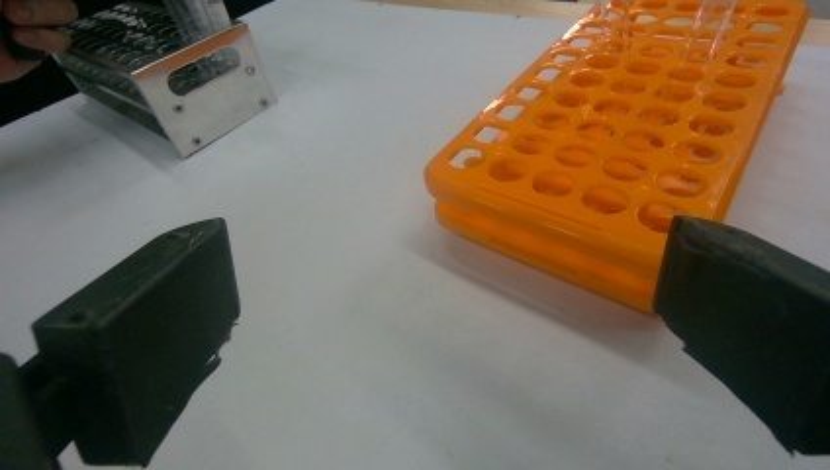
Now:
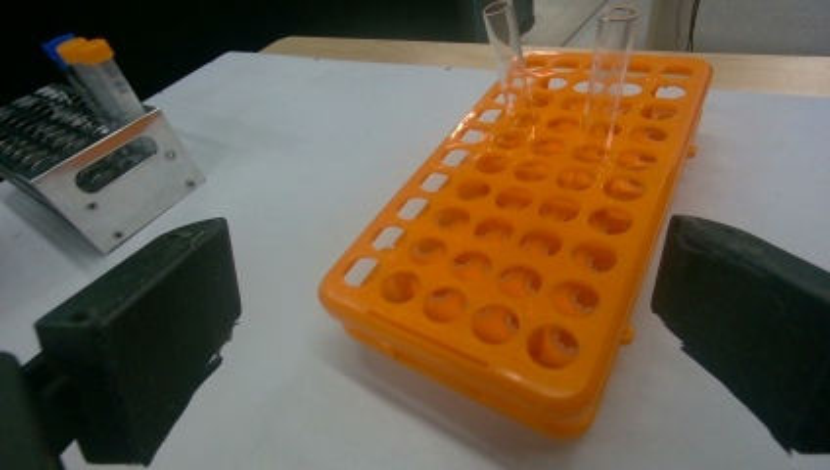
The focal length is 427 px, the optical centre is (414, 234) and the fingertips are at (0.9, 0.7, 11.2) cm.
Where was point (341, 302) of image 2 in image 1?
[448, 181]
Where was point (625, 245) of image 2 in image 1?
[728, 144]
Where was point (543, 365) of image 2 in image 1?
[654, 230]
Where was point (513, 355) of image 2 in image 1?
[625, 222]
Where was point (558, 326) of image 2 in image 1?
[666, 202]
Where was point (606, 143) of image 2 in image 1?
[702, 66]
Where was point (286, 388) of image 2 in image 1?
[376, 271]
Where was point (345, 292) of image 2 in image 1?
[452, 173]
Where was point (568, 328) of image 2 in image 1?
[676, 204]
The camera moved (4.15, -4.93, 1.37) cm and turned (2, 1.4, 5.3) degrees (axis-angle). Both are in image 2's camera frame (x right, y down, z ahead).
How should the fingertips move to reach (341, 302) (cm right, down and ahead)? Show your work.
In image 1: (448, 181)
Lens distortion: small
Corrected for the turn = (448, 181) rotated by (-2, -1.4, -5.3) degrees = (433, 194)
Shift in y = 194 - 302 = -108 px
Pixels from centre = 194 - 234 = -40 px
Depth = (focal length * move down - pixels from centre * move ahead) / shift = (427 * (-4.93) - (-40) * 1.37) / (-108) = (-2105.11 - (-54.8)) / (-108) = -2050.31 / (-108) = 19.0 cm
Right of the camera = (x - centre x) * depth / focal length = (341 - 414) * 19.0 / 427 = -3.2 cm
Down from the camera = (y - centre y) * depth / focal length = (302 - 234) * 19.0 / 427 = 3.0 cm
Offset = (right, down, depth) - fingertips = (-3.2, 3.0, 19.0) - (0.9, 0.7, 11.2) = (-4.1, 2.3, 7.8) cm
Is that point where the fingertips would close? no
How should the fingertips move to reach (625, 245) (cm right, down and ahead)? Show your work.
In image 1: (728, 144)
Lens distortion: small
Corrected for the turn = (728, 144) rotated by (-2, -1.4, -5.3) degrees = (701, 133)
Shift in y = 133 - 245 = -112 px
Pixels from centre = 133 - 234 = -101 px
Depth = (focal length * move down - pixels from centre * move ahead) / shift = (427 * (-4.93) - (-101) * 1.37) / (-112) = (-2105.11 - (-138.37)) / (-112) = -1966.74 / (-112) = 17.6 cm
Right of the camera = (x - centre x) * depth / focal length = (625 - 414) * 17.6 / 427 = 8.7 cm
Down from the camera = (y - centre y) * depth / focal length = (245 - 234) * 17.6 / 427 = 0.5 cm
Offset = (right, down, depth) - fingertips = (8.7, 0.5, 17.6) - (0.9, 0.7, 11.2) = (7.8, -0.2, 6.4) cm
Is that point where the fingertips would close? no
